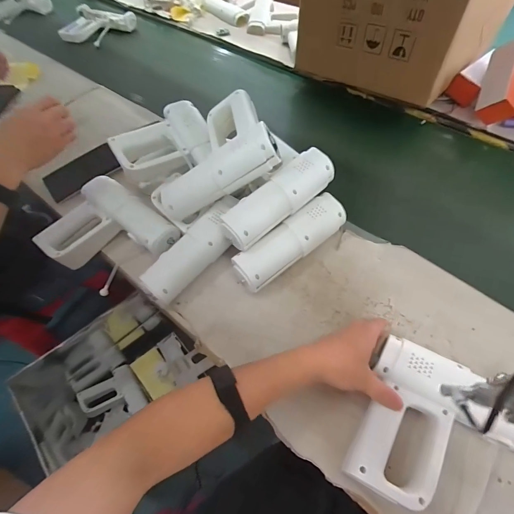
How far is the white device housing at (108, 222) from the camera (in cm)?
55.4
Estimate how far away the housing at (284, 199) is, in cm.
49.7
